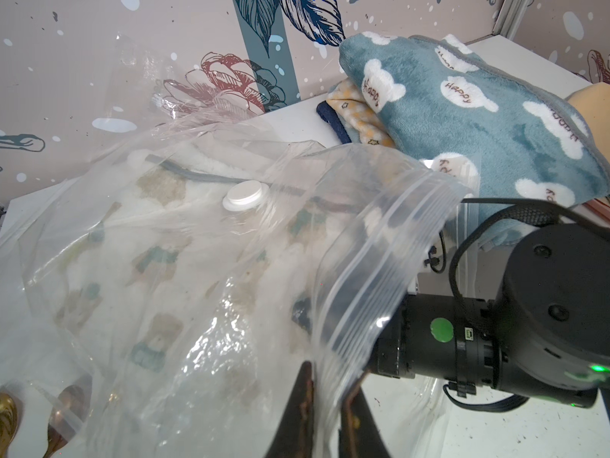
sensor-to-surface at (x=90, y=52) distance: 43.2 cm
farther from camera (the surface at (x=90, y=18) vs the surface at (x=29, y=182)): The surface at (x=29, y=182)
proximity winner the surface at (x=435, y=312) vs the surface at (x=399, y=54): The surface at (x=435, y=312)
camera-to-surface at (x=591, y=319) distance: 9.1 cm
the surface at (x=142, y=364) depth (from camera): 28.8 cm
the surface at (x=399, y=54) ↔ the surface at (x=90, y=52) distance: 48.2 cm
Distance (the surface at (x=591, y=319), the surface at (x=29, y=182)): 77.4 cm
